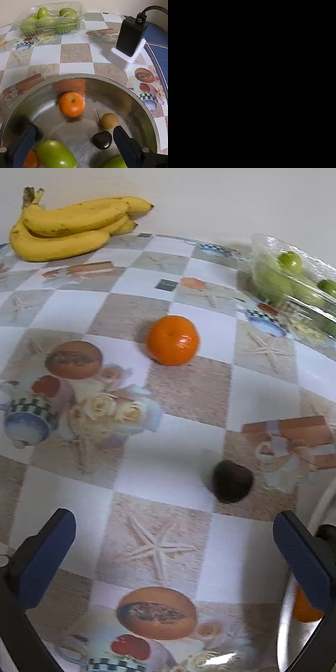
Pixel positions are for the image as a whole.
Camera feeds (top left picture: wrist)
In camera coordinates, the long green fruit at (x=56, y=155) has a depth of 12.0 cm.
